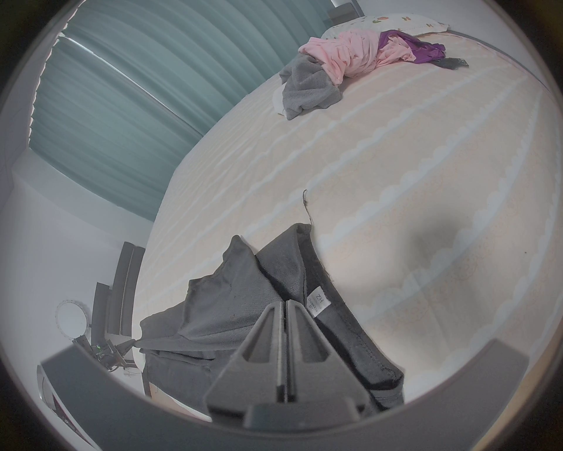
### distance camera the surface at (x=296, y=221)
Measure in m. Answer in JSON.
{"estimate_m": 0.18}

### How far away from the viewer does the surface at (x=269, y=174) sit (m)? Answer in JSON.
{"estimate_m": 0.25}

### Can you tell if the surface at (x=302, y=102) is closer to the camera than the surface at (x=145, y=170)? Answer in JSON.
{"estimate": true}

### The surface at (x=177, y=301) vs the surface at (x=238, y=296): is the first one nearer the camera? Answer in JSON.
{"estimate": false}

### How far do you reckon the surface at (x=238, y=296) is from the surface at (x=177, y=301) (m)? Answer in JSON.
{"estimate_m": 0.23}

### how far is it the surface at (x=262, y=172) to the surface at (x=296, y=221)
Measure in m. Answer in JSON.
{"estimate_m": 0.13}

